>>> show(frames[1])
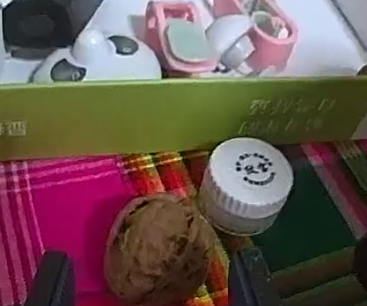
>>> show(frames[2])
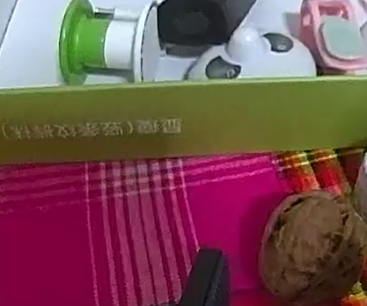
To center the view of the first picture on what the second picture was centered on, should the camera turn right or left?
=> left
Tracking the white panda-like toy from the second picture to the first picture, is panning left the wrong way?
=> no
